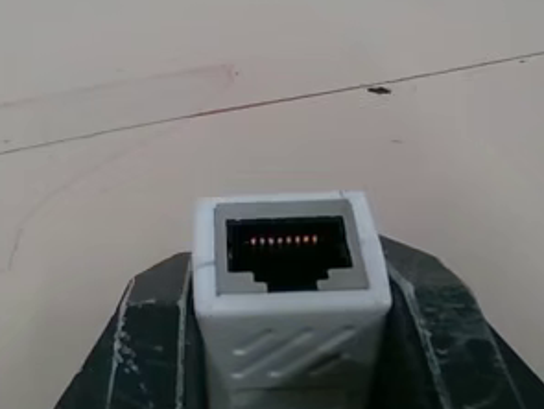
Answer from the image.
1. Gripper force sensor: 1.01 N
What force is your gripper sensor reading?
My gripper force sensor reads 1.01 N.
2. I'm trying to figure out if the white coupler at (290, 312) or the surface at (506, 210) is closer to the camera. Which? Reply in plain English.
The white coupler at (290, 312) is nearer the lens.
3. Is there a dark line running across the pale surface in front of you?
Yes, a thin dark line runs across the pale surface.
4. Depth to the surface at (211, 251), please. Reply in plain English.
About 8.0 centimetres from the camera.
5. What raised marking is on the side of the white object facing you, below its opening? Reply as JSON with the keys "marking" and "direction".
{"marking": "raised stripes", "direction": "diagonal"}
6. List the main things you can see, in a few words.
White network connector, dark gripper fingers, pale surface
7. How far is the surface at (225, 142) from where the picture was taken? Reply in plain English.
The depth is 14.9 centimetres.
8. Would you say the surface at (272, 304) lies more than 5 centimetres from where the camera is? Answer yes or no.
yes
